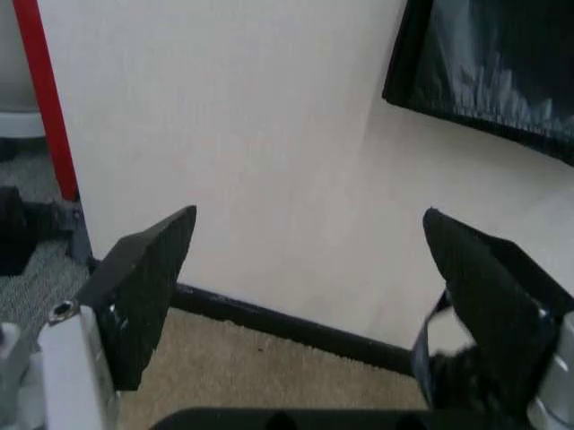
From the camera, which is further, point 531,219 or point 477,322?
point 531,219

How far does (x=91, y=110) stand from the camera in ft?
1.32

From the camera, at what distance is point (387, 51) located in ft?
1.08

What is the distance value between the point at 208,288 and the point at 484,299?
50.9 cm

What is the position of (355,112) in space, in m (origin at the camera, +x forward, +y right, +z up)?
(0.366, 0.089, 0.099)

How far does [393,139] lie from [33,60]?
642 millimetres

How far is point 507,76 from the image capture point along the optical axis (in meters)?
0.28

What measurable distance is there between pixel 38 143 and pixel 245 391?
0.73 m

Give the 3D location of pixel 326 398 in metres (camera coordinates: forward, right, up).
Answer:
(0.534, 0.076, -0.251)

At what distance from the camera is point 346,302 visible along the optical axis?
526 mm

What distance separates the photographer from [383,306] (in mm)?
523

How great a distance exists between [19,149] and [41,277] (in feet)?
1.12

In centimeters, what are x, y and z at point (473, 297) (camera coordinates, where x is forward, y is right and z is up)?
(9.6, 6.3, -2.0)

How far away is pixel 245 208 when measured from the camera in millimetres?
453

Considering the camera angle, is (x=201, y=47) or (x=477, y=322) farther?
(x=201, y=47)

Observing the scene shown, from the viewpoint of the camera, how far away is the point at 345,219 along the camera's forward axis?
442mm

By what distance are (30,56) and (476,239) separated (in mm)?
724

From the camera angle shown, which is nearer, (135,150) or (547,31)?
(547,31)

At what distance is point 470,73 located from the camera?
0.28 metres

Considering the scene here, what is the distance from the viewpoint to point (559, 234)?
0.41m

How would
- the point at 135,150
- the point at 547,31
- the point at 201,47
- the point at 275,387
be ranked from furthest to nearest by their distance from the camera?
1. the point at 275,387
2. the point at 135,150
3. the point at 201,47
4. the point at 547,31

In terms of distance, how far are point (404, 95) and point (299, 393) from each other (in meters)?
0.42

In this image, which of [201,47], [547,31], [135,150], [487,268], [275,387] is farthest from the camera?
[275,387]
